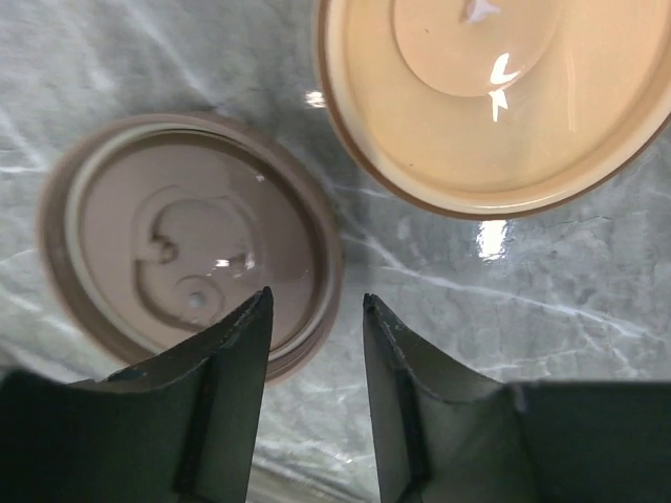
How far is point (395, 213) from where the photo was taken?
0.514 ft

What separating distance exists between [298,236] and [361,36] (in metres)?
0.071

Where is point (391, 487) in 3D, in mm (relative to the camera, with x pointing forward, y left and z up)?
(80, -11, -46)

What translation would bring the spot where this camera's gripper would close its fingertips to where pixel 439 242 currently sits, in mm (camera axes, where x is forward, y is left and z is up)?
(11, -47, 22)

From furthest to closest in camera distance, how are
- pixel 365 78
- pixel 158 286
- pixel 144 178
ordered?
pixel 158 286 → pixel 144 178 → pixel 365 78

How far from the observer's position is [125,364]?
177 millimetres

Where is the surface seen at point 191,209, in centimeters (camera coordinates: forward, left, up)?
(15.7, 5.5, 1.7)

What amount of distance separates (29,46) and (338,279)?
13.8 centimetres

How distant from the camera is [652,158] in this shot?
0.140m

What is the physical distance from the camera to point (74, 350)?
20.0 cm

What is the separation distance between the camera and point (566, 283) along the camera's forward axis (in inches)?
6.40

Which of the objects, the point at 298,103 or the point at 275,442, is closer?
the point at 298,103

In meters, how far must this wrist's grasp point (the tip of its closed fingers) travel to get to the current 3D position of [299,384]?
0.065

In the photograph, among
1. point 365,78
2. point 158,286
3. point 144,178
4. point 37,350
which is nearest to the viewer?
point 365,78

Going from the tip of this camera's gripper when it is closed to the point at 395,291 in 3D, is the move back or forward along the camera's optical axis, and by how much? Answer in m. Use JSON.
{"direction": "forward", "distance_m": 0.021}

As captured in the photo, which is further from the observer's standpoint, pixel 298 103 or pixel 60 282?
pixel 60 282

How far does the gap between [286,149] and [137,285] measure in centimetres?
8.6

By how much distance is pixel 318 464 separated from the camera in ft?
0.717

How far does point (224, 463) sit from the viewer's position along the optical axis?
0.087 meters

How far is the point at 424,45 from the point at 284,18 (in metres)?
0.046

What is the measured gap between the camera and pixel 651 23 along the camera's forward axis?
118mm

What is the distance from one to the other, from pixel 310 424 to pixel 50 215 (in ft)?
0.491

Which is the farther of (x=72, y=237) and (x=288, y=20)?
(x=72, y=237)

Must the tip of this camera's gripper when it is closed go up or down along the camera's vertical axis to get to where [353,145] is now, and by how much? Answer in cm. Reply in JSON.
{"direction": "up", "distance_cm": 5.3}

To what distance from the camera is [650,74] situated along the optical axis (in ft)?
0.403

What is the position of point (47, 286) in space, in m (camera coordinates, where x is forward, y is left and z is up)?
(0.185, 0.131, -0.015)

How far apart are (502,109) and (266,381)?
0.144m
